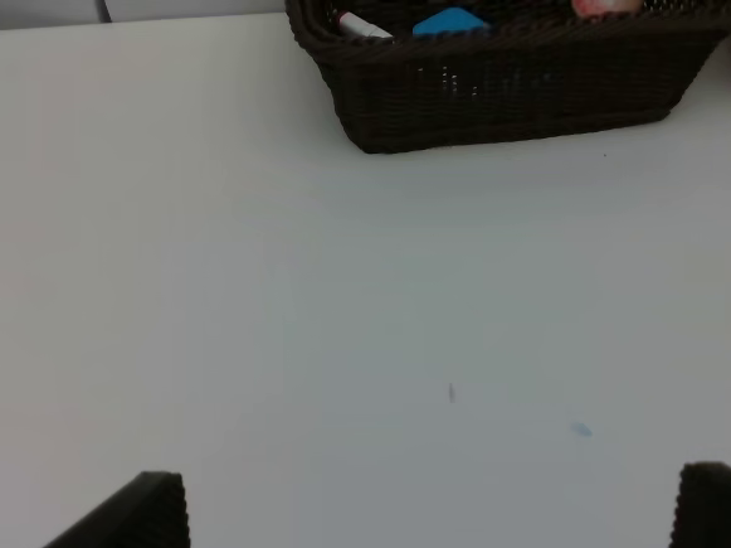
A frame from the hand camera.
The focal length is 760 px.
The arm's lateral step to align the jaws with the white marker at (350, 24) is 1.5 inches left.
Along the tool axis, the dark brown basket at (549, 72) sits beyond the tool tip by 15.1 inches.
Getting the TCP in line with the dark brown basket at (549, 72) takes 3.3 inches right and 0.9 inches up.
